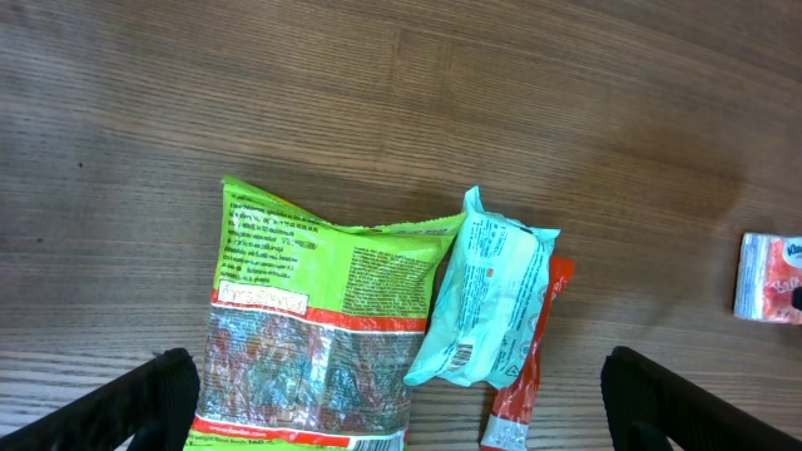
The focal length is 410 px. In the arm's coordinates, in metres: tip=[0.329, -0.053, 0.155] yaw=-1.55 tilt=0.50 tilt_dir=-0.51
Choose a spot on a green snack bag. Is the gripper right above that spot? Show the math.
Green snack bag: at (321, 293)
Going straight down, the gripper lands at: (335, 277)
Gap right in the picture ≈ -0.007 m
Gap up in the picture ≈ -0.009 m
Picture right, in the arm's axes = (cos(yaw), sin(yaw)) = (cos(-1.55), sin(-1.55)) = (0.021, -1.000)
Picture up, in the arm's axes = (-sin(yaw), cos(yaw)) = (1.000, 0.021)
Move = gap right * picture right + gap up * picture up = -0.007 * (0.021, -1.000) + (-0.009) * (1.000, 0.021) = (-0.009, 0.007) m
Target = tip + move = (0.329, -0.053) + (-0.009, 0.007) = (0.320, -0.046) m
Length of the move = sqrt((-0.009)^2 + 0.007^2) = 0.011 m
Lined up (within 0.02 m)? 0.011 < 0.02, so yes
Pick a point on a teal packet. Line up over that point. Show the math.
Teal packet: at (478, 342)
Going straight down, the gripper lands at: (335, 277)
Gap right in the picture ≈ 0.086 m
Gap up in the picture ≈ -0.042 m
Picture right, in the arm's axes = (cos(yaw), sin(yaw)) = (cos(-1.55), sin(-1.55)) = (0.021, -1.000)
Picture up, in the arm's axes = (-sin(yaw), cos(yaw)) = (1.000, 0.021)
Move = gap right * picture right + gap up * picture up = 0.086 * (0.021, -1.000) + (-0.042) * (1.000, 0.021) = (-0.040, -0.087) m
Target = tip + move = (0.329, -0.053) + (-0.040, -0.087) = (0.289, -0.140) m
Length of the move = sqrt((-0.040)^2 + (-0.087)^2) = 0.096 m
Already lined up (within 0.02 m)? 0.096 >= 0.02, so no
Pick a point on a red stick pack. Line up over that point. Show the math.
Red stick pack: at (510, 415)
Going straight down, the gripper lands at: (335, 277)
Gap right in the picture ≈ 0.124 m
Gap up in the picture ≈ -0.104 m
Picture right, in the arm's axes = (cos(yaw), sin(yaw)) = (cos(-1.55), sin(-1.55)) = (0.021, -1.000)
Picture up, in the arm's axes = (-sin(yaw), cos(yaw)) = (1.000, 0.021)
Move = gap right * picture right + gap up * picture up = 0.124 * (0.021, -1.000) + (-0.104) * (1.000, 0.021) = (-0.101, -0.126) m
Target = tip + move = (0.329, -0.053) + (-0.101, -0.126) = (0.228, -0.179) m
Length of the move = sqrt((-0.101)^2 + (-0.126)^2) = 0.161 m
Already lined up (within 0.02 m)? 0.161 >= 0.02, so no
